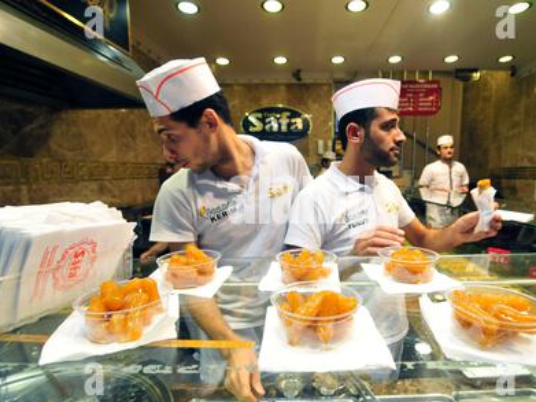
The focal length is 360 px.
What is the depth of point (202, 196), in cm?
123.3
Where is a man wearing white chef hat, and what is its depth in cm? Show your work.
Position in the image: (220, 192)
Edge pixels: (192, 61), (255, 401)
Span in pixels = √((255 − 192)² + (401 − 61)²) = 346 px
Physical span ≈ 116.6 cm
Distance from the camera = focal length × physical span ÷ span in pixels = 360 × 116.6 ÷ 346 = 121.3 cm
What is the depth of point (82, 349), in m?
0.622
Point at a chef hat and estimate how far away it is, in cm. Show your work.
Position in the image: (177, 85)
Edge pixels: (143, 98), (213, 74)
Span in pixels = √((213 − 143)² + (98 − 74)²) = 74 px
Physical span ≈ 22.6 cm
Distance from the camera = focal length × physical span ÷ span in pixels = 360 × 22.6 ÷ 74 = 109.9 cm
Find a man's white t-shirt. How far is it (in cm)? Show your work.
Position in the image: (233, 203)
Edge pixels: (150, 235), (311, 177)
Span in pixels = √((311 − 150)² + (235 − 177)²) = 171 px
Physical span ≈ 59.1 cm
Distance from the camera = focal length × physical span ÷ span in pixels = 360 × 59.1 ÷ 171 = 124.4 cm
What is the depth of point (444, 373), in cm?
61.2
